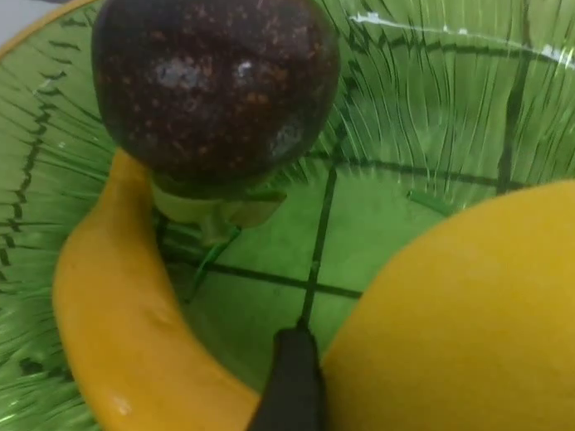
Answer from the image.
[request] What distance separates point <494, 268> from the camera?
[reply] about 11.1 cm
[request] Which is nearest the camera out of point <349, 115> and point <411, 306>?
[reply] point <411, 306>
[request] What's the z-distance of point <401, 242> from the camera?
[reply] about 22.5 cm
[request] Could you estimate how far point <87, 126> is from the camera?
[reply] about 22.6 cm
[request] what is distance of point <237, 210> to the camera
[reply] about 20.2 cm
